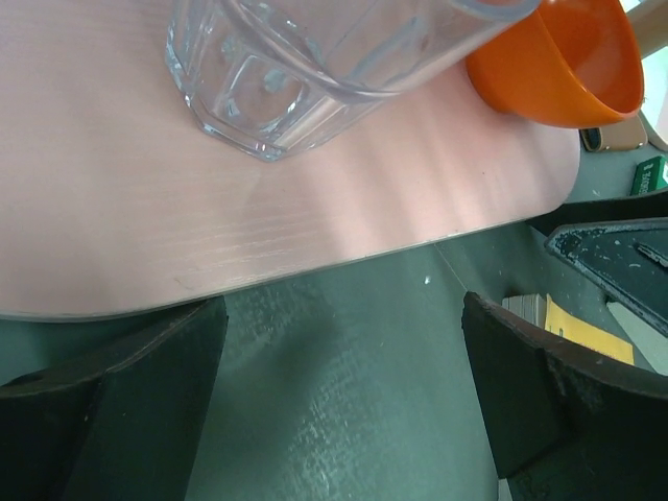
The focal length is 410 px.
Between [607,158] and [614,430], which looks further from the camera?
[607,158]

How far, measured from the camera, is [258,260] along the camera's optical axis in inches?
5.38

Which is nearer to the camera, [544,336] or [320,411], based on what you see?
[544,336]

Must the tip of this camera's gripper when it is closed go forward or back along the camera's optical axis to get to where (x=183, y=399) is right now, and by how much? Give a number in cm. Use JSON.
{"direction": "back", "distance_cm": 3.8}

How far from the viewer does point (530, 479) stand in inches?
3.69

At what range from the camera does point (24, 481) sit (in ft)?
0.20

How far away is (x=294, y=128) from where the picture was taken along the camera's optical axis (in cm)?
14.4

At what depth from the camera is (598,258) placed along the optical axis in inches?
7.30

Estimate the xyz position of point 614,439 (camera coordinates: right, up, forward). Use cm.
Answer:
(4.4, -3.0, 6.5)

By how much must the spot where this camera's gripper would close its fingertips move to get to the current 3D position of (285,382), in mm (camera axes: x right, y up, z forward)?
(-22, -33, 13)

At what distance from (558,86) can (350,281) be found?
0.13 meters

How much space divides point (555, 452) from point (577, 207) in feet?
0.75

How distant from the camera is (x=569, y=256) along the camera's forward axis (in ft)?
0.62

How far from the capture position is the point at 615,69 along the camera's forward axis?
239 mm

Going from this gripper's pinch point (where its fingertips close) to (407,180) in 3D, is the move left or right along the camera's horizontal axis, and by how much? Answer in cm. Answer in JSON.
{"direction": "right", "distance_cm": 3.0}

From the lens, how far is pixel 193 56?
0.430 feet

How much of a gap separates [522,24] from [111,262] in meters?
0.19

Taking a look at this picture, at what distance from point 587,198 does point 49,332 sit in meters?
0.37

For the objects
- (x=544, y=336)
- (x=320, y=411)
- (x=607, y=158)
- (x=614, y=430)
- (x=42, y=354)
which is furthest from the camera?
(x=607, y=158)

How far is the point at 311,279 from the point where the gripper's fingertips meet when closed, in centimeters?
3.4

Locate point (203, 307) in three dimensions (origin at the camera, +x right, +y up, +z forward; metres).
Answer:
(-0.043, -0.018, 0.129)

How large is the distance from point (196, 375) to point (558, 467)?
3.75 inches

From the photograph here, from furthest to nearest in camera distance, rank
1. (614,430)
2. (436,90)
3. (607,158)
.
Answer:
(607,158), (436,90), (614,430)

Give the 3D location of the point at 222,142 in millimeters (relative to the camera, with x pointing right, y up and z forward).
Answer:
(-40, 37, 139)

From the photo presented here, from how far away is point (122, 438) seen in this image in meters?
0.08

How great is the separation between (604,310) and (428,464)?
0.697ft

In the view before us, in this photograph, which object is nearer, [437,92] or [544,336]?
[544,336]
